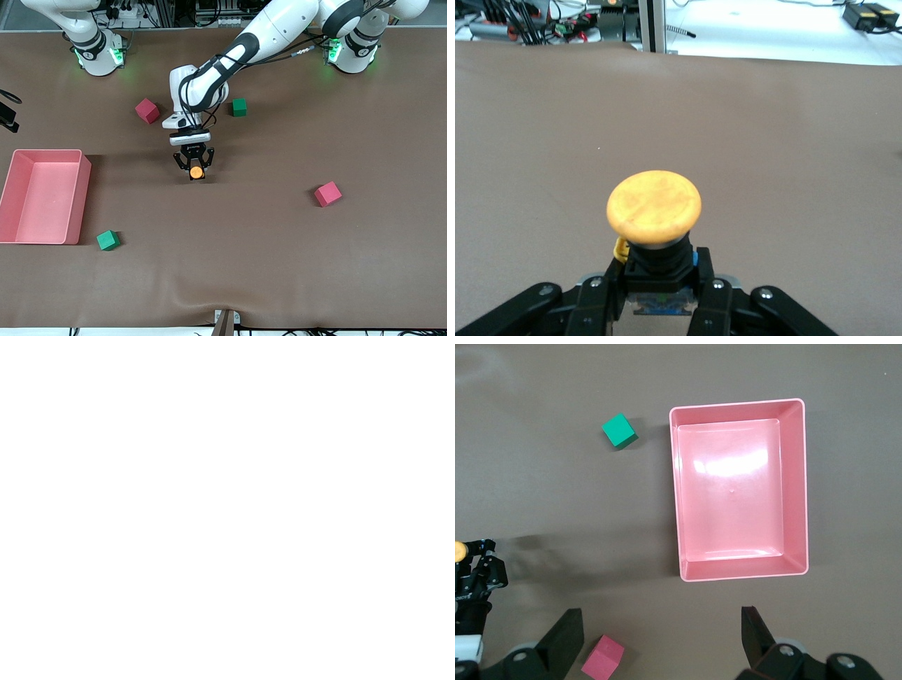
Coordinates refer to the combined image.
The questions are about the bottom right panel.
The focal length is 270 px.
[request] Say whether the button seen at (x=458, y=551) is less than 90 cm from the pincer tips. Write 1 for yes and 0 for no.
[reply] 1
